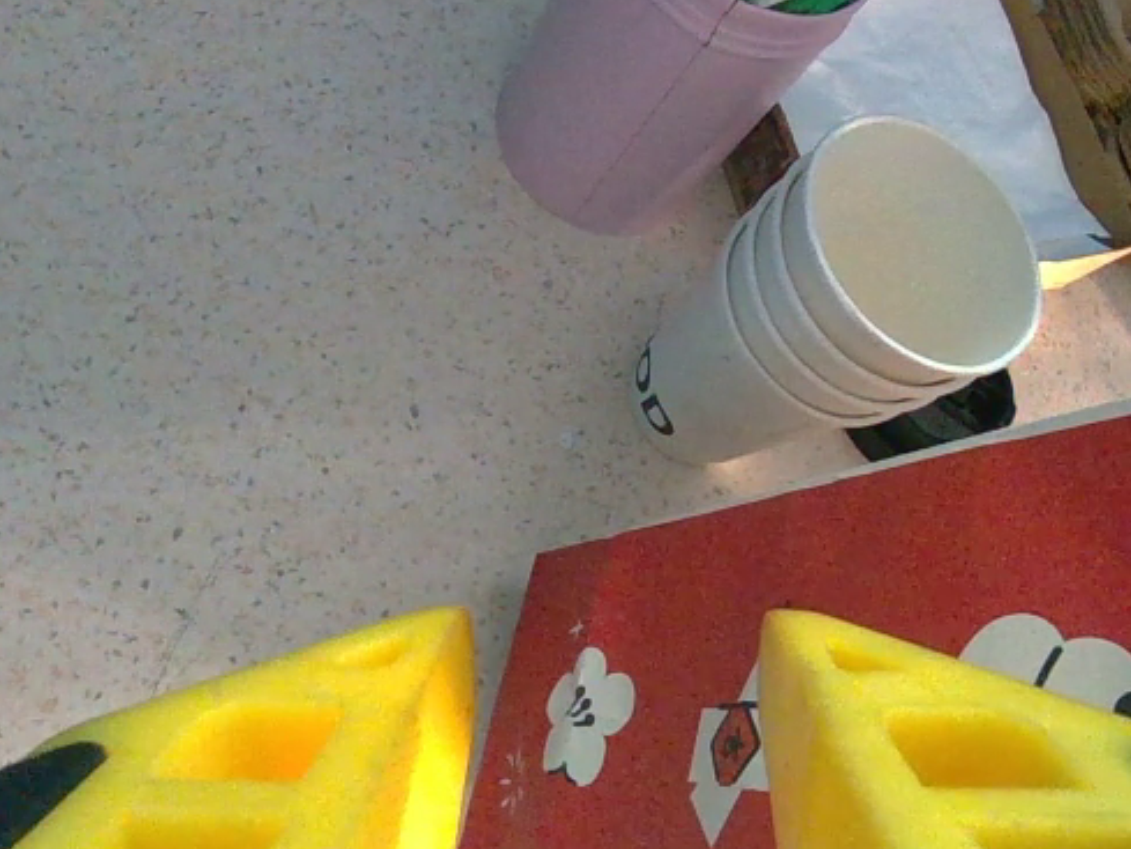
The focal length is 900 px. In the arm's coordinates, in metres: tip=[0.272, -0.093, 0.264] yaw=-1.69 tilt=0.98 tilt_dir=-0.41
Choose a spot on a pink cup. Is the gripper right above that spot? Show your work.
Pink cup: pixel (646, 75)
Going straight down, the gripper lands at: (322, 723)
Gap right in the picture ≈ 0.071 m
Gap up in the picture ≈ 0.214 m
Picture right, in the arm's axes = (cos(yaw), sin(yaw)) = (cos(-1.69), sin(-1.69)) = (-0.119, -0.993)
Picture up, in the arm's axes = (-sin(yaw), cos(yaw)) = (0.993, -0.119)
Move = gap right × picture right + gap up × picture up = 0.071 × (-0.119, -0.993) + 0.214 × (0.993, -0.119) = (0.204, -0.096) m
New position = tip + move = (0.272, -0.093) + (0.204, -0.096) = (0.476, -0.189) m
Length of the move = √(0.204² + (-0.096)²) = 0.225 m
Lined up (within 0.02 m)? 0.225 ≥ 0.02, so no
